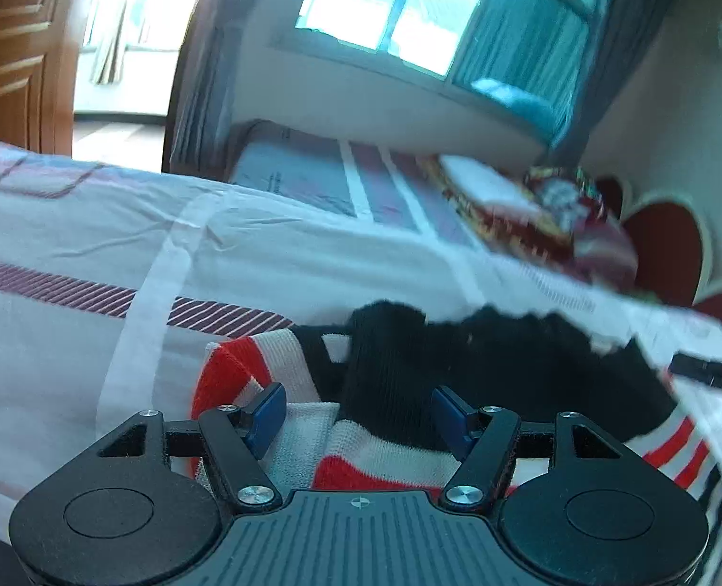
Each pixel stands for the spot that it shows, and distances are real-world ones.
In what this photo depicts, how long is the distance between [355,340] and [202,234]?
116 millimetres

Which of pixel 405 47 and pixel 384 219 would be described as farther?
pixel 405 47

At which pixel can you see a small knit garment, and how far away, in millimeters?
(479, 359), 204 millimeters

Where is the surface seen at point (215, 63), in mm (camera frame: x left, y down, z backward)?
(582, -930, -1120)

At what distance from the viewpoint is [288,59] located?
129.5 centimetres

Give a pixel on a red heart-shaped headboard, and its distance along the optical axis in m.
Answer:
[665, 244], 1.299 m

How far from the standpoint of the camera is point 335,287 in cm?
21.1

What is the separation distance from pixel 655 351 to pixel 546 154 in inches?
70.72

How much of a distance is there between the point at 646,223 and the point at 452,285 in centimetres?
190.5

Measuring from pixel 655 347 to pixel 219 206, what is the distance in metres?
0.54

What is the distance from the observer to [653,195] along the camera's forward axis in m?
1.39

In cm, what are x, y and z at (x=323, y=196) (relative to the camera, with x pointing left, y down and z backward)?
(10.7, -28.0, -99.6)

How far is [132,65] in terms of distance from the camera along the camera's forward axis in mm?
2056

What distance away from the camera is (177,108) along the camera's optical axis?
4.040 feet

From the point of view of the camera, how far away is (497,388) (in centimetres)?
19.5

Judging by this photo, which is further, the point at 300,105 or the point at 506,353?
the point at 300,105

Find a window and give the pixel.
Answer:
(384, 21)

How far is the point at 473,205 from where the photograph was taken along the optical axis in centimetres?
120.3

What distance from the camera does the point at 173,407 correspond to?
0.12m

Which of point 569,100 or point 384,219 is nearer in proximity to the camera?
point 384,219
